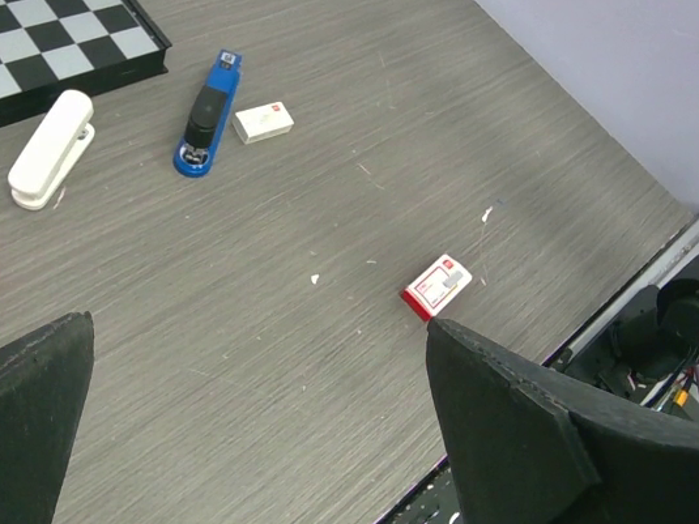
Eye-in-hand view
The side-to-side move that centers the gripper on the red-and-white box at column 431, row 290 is 16 cm to the right.
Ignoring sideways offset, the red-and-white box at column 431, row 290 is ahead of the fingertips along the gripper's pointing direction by 24 cm.
